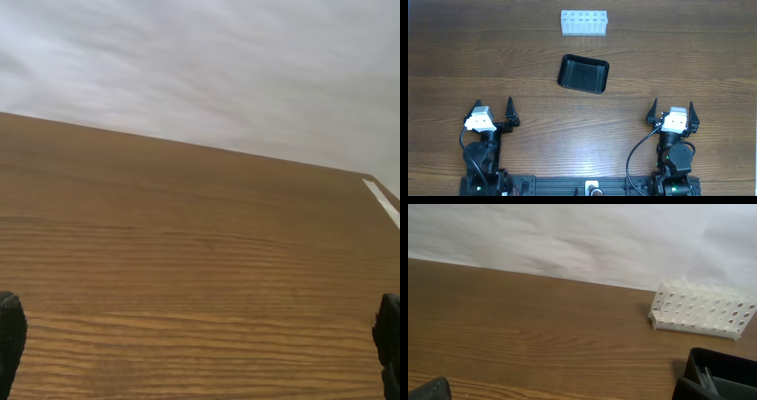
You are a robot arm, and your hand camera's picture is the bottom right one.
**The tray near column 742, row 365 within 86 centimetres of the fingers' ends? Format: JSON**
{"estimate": true}

